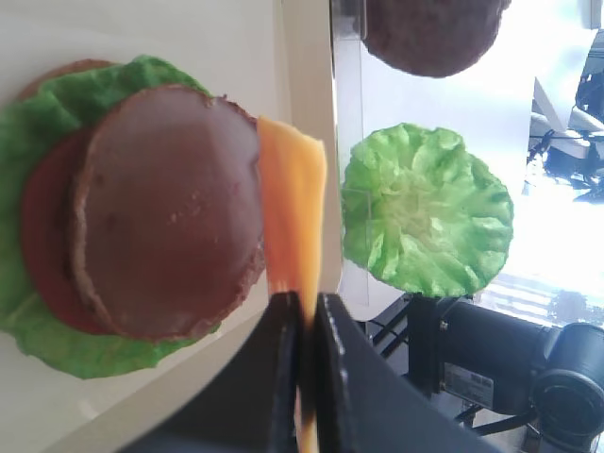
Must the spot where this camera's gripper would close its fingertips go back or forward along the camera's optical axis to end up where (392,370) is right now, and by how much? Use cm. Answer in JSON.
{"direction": "back", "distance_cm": 3.9}

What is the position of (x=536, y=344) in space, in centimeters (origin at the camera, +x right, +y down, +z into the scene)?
(21.3, 12.6, 42.5)

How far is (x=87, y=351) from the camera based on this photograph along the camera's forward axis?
16.6cm

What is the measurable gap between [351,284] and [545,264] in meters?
3.358

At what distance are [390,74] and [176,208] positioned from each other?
0.227 meters

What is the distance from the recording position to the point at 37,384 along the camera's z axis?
0.180m

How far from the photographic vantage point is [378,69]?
32.3 cm

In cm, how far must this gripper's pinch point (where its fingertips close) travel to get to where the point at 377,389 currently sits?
4.8

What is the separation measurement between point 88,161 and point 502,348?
16.48 inches

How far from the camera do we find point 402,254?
1.037 feet

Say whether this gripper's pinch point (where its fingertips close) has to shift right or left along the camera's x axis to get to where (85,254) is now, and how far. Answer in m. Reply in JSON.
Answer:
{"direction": "left", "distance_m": 0.066}

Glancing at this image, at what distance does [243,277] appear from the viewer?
0.619 feet

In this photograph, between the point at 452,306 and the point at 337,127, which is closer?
the point at 337,127

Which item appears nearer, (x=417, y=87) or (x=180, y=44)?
(x=180, y=44)

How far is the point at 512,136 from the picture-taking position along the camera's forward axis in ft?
1.882

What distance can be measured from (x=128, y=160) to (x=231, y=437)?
10.6cm

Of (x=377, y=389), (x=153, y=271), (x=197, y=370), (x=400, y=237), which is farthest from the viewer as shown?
(x=400, y=237)

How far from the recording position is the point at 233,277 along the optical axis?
7.26 inches

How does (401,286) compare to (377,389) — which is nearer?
(377,389)

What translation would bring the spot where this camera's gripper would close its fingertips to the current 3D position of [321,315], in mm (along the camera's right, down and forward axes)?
(3, -3, -17)

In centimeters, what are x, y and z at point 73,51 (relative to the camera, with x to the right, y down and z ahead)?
(-8.3, -5.6, 16.9)

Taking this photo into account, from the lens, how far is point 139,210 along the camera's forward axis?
15.0 cm

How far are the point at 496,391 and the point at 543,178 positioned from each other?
1.176 metres

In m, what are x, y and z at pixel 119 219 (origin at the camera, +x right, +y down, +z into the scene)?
(-0.058, 0.004, 0.146)

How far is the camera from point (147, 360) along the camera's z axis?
7.36 inches

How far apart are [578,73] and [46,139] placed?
1110 millimetres

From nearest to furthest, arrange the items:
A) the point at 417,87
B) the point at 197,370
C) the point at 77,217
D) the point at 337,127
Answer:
the point at 77,217
the point at 197,370
the point at 337,127
the point at 417,87
